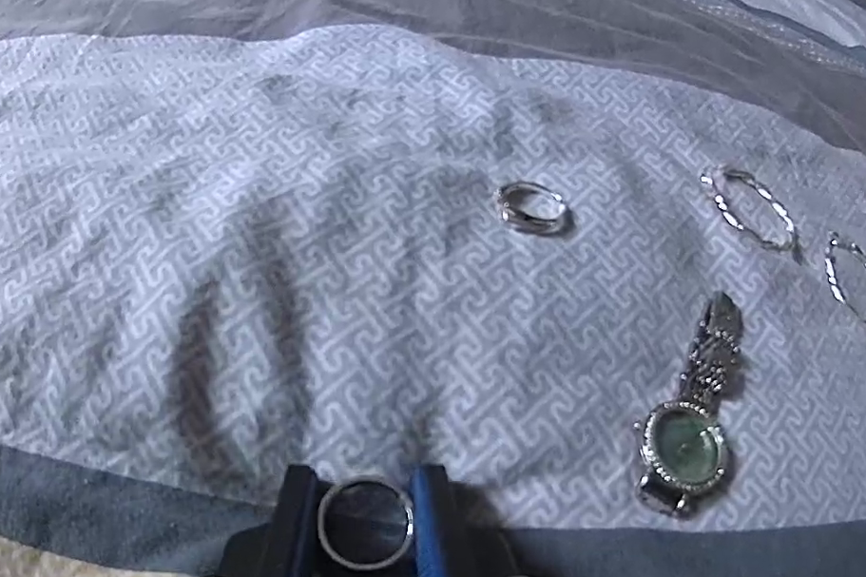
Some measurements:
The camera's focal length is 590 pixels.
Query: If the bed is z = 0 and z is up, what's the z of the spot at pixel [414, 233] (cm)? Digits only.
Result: 0.0
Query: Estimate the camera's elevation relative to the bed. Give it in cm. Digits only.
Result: 10.8
